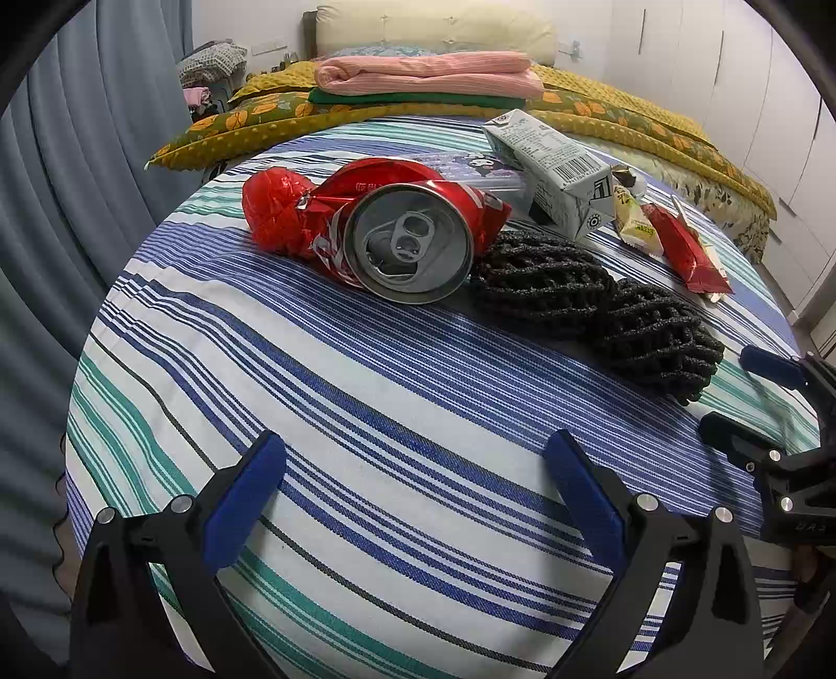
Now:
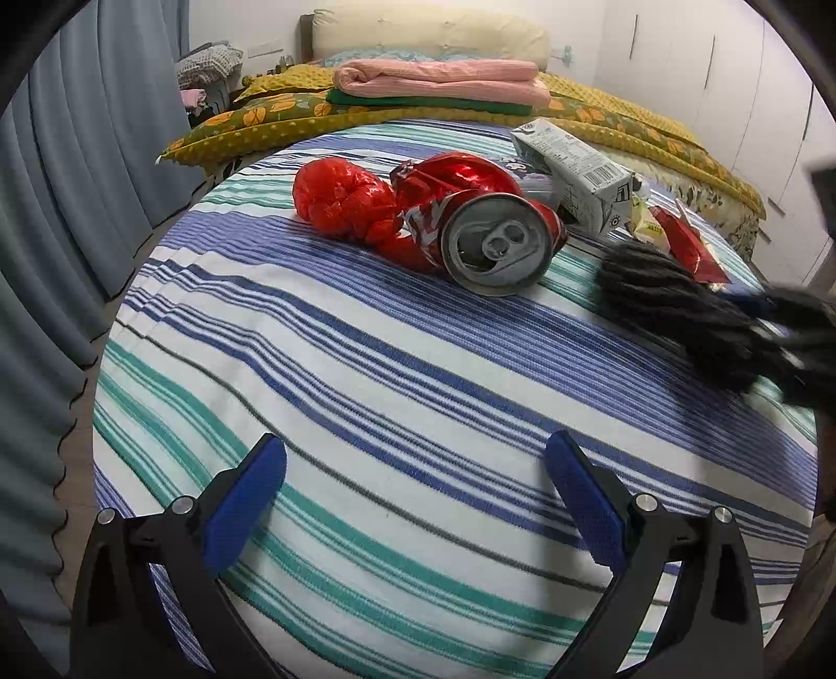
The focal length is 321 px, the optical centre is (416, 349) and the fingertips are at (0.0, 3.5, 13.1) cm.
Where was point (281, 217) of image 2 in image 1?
[238, 229]
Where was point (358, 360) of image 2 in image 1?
[275, 383]
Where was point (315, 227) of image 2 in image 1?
[257, 242]
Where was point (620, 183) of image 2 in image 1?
[597, 176]
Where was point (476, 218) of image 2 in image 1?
[383, 216]
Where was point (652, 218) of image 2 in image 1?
[643, 217]
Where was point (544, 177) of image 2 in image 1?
[513, 173]
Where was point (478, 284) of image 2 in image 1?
[397, 291]
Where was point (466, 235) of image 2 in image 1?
[377, 238]
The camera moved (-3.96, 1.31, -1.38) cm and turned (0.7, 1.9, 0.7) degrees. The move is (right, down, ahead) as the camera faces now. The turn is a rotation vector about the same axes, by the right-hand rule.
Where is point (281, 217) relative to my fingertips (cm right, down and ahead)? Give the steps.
Match in image 1: (238, 229)
Lens distortion: too large to triangulate
Depth ~ 21.0 cm
Right of the camera ~ -10.1 cm
Down from the camera ~ -9.9 cm
From the fingertips = (right, down, depth) - fingertips = (-10.1, -9.9, 21.0) - (0.0, 3.5, 13.1) = (-10.1, -13.4, 7.9) cm
Is that point where the fingertips would close? no
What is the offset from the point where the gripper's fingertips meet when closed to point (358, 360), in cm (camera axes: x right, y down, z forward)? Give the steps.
Match in image 1: (275, 383)
Lens distortion: too large to triangulate
Depth ~ 14.0 cm
Right of the camera = (x - centre x) * depth / focal length = (358 - 416) * 14.0 / 321 = -2.5 cm
Down from the camera = (y - centre y) * depth / focal length = (360 - 349) * 14.0 / 321 = 0.5 cm
From the fingertips = (right, down, depth) - fingertips = (-2.5, 0.5, 14.0) - (0.0, 3.5, 13.1) = (-2.5, -3.0, 0.9) cm
Is that point where the fingertips would close? no
